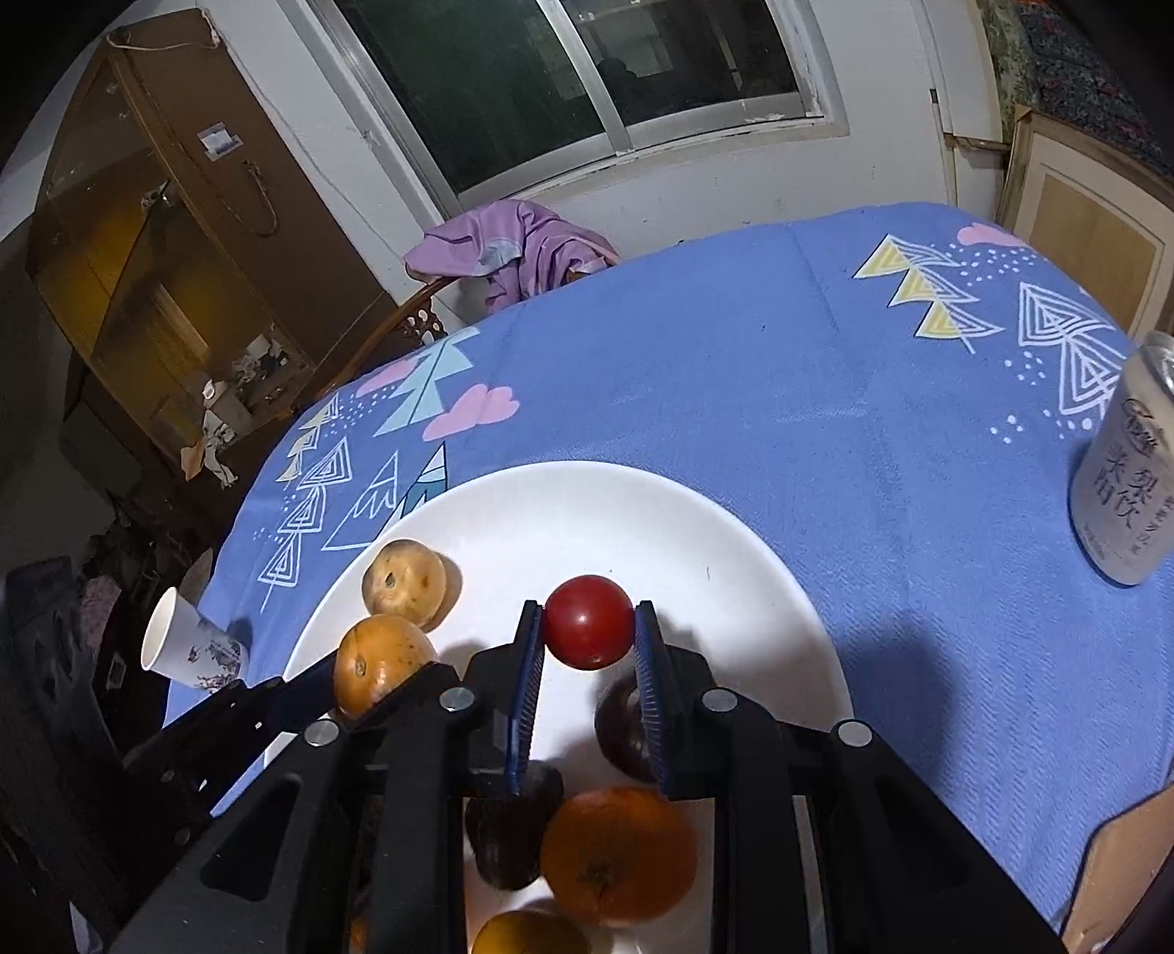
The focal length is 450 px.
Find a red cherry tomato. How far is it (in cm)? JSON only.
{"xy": [588, 621], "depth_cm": 11.4}
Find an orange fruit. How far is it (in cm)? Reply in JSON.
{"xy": [617, 862], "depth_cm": 8.6}
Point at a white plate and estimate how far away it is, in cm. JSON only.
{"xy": [519, 531], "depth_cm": 20.9}
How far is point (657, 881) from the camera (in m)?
0.08
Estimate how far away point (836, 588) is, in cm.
15.3
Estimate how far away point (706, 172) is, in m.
0.87
